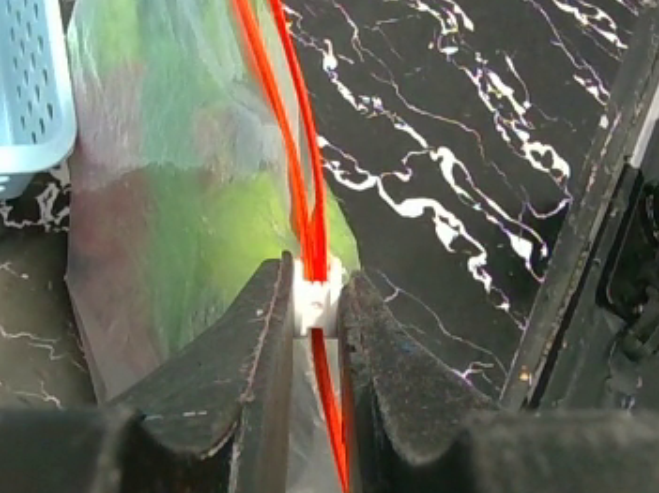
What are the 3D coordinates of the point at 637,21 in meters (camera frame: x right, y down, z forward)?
(0.268, -0.196, 0.626)

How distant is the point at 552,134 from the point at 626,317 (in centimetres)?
13.9

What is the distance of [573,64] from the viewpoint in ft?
1.86

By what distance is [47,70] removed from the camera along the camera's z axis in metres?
0.28

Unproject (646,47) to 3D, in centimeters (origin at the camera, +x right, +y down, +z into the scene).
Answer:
(27.4, -17.2, 62.2)

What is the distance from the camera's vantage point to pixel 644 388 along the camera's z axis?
504 millimetres

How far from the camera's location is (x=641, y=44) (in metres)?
0.62

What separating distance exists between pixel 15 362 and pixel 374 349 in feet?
0.88

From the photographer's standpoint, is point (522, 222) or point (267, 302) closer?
point (267, 302)

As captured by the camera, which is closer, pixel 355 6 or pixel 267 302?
pixel 267 302

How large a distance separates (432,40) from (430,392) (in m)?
0.45

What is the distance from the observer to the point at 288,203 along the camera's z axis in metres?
0.15

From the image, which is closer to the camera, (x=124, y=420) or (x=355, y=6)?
(x=124, y=420)

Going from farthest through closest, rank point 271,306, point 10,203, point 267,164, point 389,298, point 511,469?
point 389,298 → point 10,203 → point 267,164 → point 271,306 → point 511,469

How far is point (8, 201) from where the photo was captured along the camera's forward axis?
337 millimetres

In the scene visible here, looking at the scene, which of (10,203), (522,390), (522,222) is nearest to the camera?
(10,203)

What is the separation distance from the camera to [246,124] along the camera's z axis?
159mm

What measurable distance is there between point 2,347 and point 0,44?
5.85 inches

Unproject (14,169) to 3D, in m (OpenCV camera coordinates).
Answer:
(-0.113, -0.028, 0.262)

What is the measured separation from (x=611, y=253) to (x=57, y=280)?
0.37 m

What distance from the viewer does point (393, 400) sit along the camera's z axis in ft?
0.27

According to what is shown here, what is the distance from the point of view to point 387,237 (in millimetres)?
437

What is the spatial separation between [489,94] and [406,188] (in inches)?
4.40
